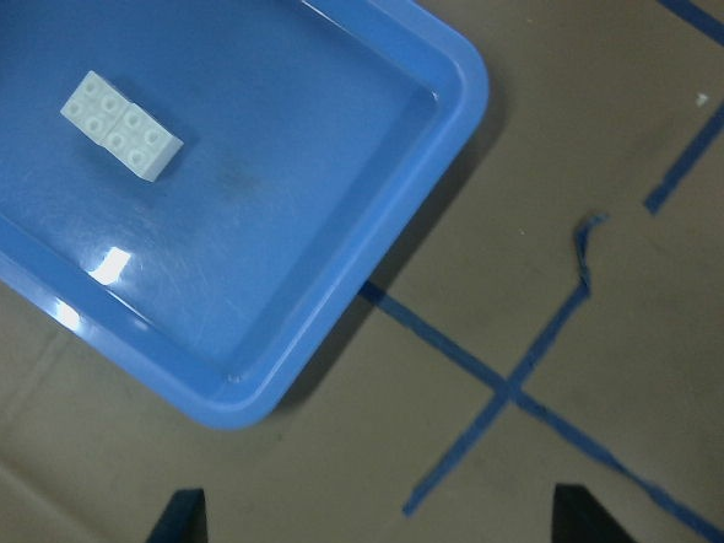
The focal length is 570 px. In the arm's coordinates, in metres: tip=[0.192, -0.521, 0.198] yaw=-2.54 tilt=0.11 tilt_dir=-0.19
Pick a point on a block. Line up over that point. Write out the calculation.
Block: at (98, 109)
Where the gripper would land: (379, 384)
Offset right in the image ≈ -0.167 m
Offset up in the image ≈ 0.169 m
Image right, in the arm's axes = (cos(yaw), sin(yaw)) = (cos(-2.54), sin(-2.54)) = (-0.824, -0.566)
Image up, in the arm's axes = (-sin(yaw), cos(yaw)) = (0.566, -0.824)
Move = offset right · image right + offset up · image up = -0.167 · (-0.824, -0.566) + 0.169 · (0.566, -0.824) = (0.233, -0.045) m
New position = tip + move = (0.192, -0.521) + (0.233, -0.045) = (0.425, -0.566) m
Distance to move = √(0.233² + (-0.045)²) = 0.237 m
Lined up before moving (within 0.02 m)? 0.237 ≥ 0.02, so no
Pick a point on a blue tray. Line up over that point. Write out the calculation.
Blue tray: at (322, 113)
Where the gripper would land: (379, 384)
Offset right in the image ≈ -0.033 m
Offset up in the image ≈ 0.167 m
Image right, in the arm's axes = (cos(yaw), sin(yaw)) = (cos(-2.54), sin(-2.54)) = (-0.824, -0.566)
Image up, in the arm's axes = (-sin(yaw), cos(yaw)) = (0.566, -0.824)
Move = offset right · image right + offset up · image up = -0.033 · (-0.824, -0.566) + 0.167 · (0.566, -0.824) = (0.122, -0.119) m
New position = tip + move = (0.192, -0.521) + (0.122, -0.119) = (0.314, -0.640) m
Distance to move = √(0.122² + (-0.119)²) = 0.170 m
Lined up before moving (within 0.02 m)? 0.170 ≥ 0.02, so no
